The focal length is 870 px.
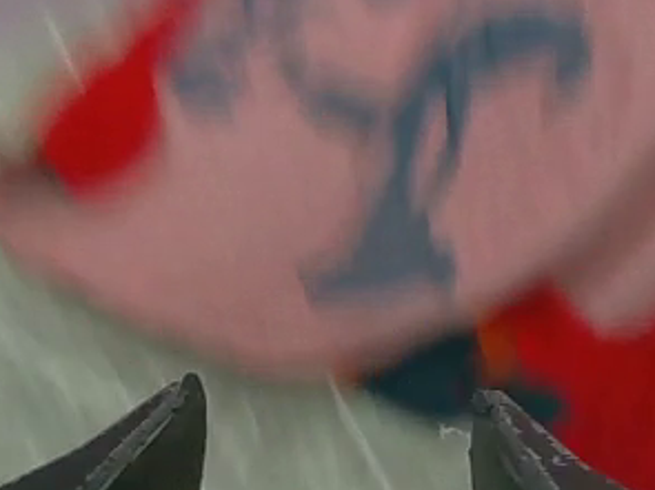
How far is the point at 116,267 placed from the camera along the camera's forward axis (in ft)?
1.821

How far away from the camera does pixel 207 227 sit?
0.566 meters

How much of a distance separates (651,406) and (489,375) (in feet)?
0.320

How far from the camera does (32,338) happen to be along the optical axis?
1.857ft

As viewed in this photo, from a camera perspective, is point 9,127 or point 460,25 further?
point 9,127

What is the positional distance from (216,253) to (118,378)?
102 mm

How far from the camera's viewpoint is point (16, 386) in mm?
543

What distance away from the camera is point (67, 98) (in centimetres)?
66.2

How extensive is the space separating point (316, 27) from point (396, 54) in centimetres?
8.2

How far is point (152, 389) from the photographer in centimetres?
55.9

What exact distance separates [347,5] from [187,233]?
0.189 meters

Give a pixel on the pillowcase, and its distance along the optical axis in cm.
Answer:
(553, 32), 46.1 cm

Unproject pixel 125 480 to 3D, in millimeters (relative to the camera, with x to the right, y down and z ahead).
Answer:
(-24, 28, 104)

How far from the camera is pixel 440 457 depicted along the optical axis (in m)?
0.567

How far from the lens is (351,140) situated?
22.18 inches

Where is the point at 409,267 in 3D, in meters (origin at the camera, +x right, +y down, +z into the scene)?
(0.049, 0.014, 0.517)

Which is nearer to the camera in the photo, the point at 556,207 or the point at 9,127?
the point at 556,207
